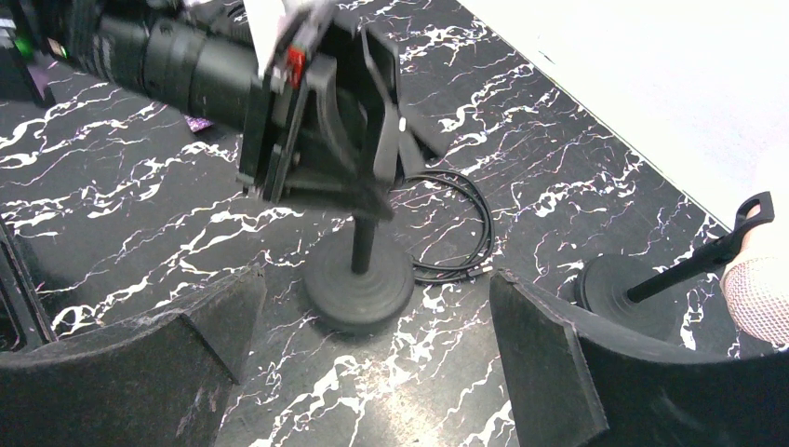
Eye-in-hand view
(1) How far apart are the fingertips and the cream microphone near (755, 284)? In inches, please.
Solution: roughly 8.9 inches
